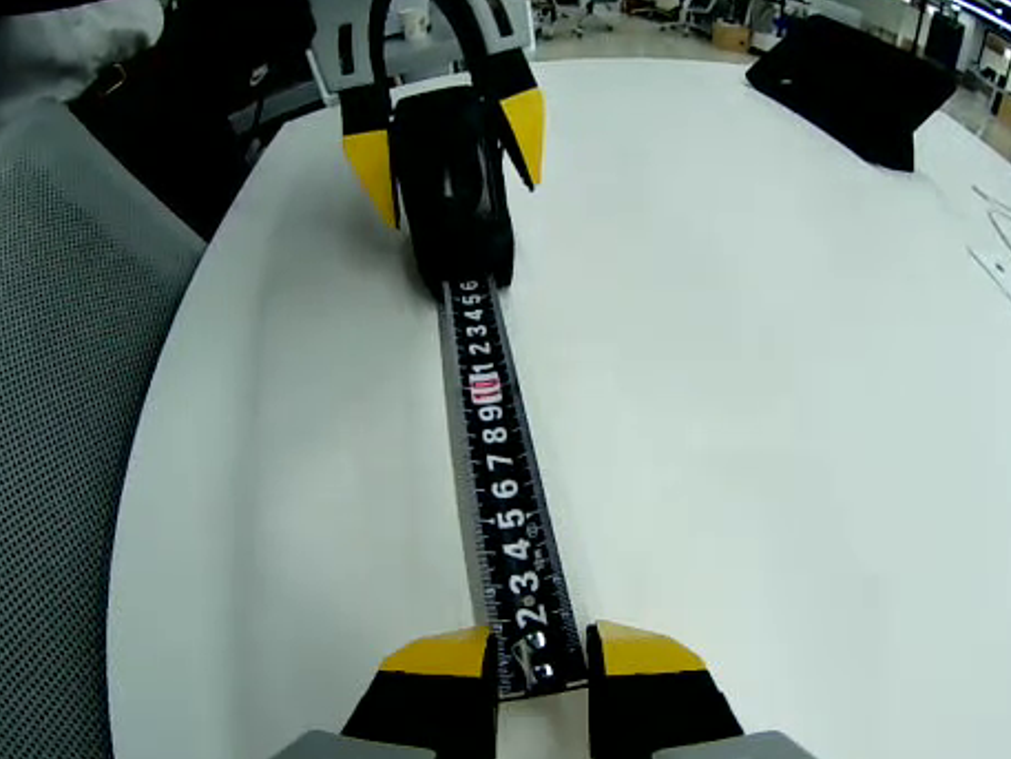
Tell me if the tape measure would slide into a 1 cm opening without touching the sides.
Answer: No.
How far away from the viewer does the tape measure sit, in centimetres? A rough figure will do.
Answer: 12 cm.
